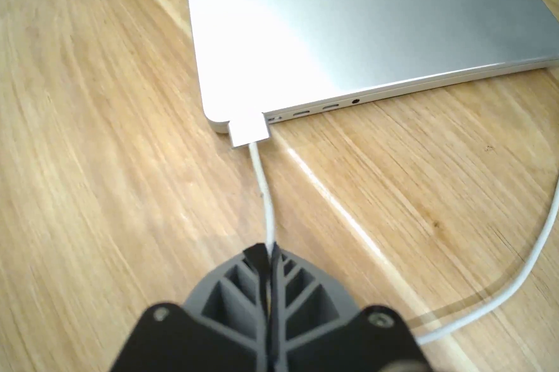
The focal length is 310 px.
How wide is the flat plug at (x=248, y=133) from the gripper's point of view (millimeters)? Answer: Just about 18 millimeters.
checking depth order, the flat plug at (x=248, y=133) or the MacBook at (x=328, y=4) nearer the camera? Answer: The nearer one is the flat plug.
